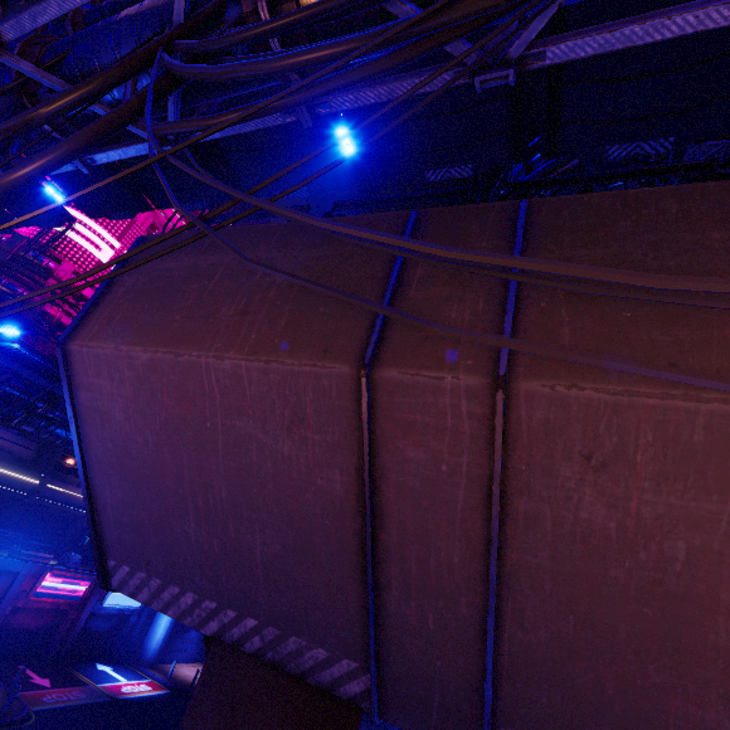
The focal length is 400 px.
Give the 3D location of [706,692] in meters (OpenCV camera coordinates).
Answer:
(3.08, 2.95, 3.83)

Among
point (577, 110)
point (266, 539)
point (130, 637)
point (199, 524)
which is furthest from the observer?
point (130, 637)

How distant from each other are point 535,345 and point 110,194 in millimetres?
19321

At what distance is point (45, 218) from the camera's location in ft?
60.3

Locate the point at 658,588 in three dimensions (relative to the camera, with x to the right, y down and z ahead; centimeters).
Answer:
(265, 201, 379)

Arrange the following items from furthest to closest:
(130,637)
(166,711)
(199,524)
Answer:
(130,637), (166,711), (199,524)

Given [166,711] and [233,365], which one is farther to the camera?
[166,711]

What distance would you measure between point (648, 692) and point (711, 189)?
202 inches

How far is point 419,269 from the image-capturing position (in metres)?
5.09

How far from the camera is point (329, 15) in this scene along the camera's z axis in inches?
152

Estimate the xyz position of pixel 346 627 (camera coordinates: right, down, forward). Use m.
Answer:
(-0.25, 3.49, 5.51)

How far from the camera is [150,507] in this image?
679cm

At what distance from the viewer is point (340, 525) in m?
5.16

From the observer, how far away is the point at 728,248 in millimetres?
3939

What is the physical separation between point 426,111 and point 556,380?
8.84m

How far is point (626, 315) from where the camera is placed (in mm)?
3900

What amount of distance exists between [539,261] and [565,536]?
3.79m

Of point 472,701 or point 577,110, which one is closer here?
point 472,701

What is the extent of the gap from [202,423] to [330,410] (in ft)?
7.20

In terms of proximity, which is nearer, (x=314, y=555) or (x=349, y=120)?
(x=314, y=555)

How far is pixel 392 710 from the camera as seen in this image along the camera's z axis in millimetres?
5499

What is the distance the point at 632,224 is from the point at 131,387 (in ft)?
23.4

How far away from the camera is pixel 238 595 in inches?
249
